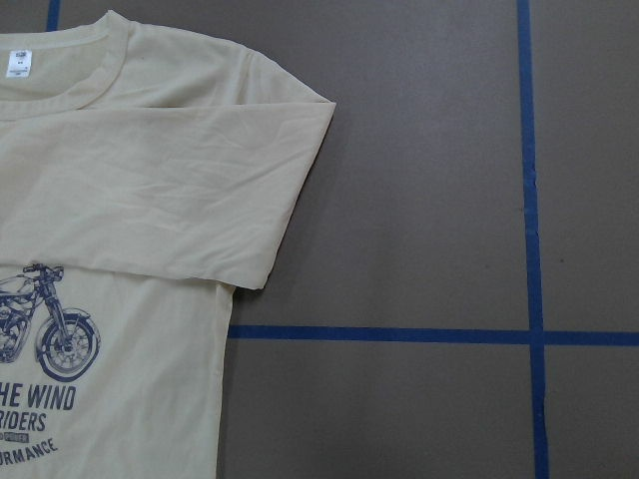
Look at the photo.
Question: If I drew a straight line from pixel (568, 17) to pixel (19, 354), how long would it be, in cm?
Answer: 51.0 cm

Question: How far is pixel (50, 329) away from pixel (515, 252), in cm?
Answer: 36.0 cm

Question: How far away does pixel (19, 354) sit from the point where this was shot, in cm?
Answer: 35.3 cm

